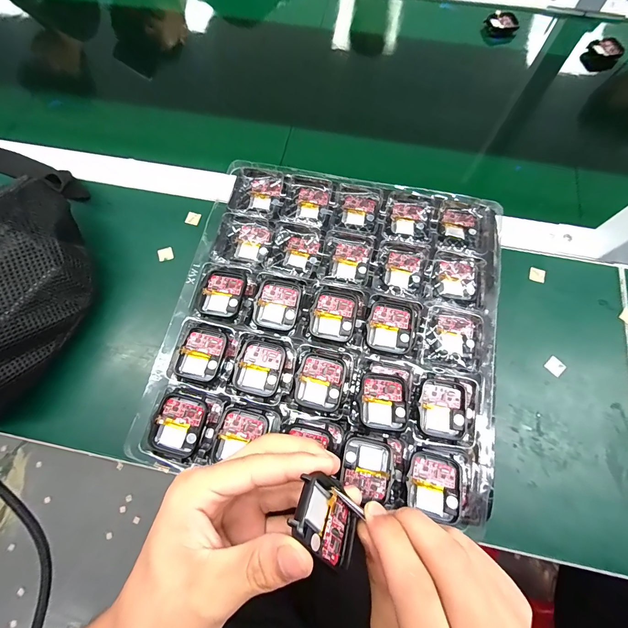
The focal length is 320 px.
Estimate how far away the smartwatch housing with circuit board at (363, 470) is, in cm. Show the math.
Edges: (366, 438), (366, 501)
Real span ≈ 4.7 cm
Span in the image = 501 - 438 = 63 px
Depth = focal length * real span / span in the image = 320 * 4.7 / 63 = 23.9 cm
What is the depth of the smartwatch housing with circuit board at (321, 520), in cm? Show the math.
Edges: (338, 481), (313, 556)
Real span ≈ 4.3 cm
Span in the image = sqrt((338 - 313)^2 + (556 - 481)^2) = 79 px
Depth = focal length * real span / span in the image = 320 * 4.3 / 79 = 17.4 cm
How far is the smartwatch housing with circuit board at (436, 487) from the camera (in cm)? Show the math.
Edges: (434, 454), (434, 519)
Real span ≈ 4.6 cm
Span in the image = 519 - 454 = 65 px
Depth = focal length * real span / span in the image = 320 * 4.6 / 65 = 22.6 cm
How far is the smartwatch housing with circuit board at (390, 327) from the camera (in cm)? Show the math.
Edges: (390, 302), (390, 353)
Real span ≈ 4.3 cm
Span in the image = 353 - 302 = 51 px
Depth = focal length * real span / span in the image = 320 * 4.3 / 51 = 27.0 cm
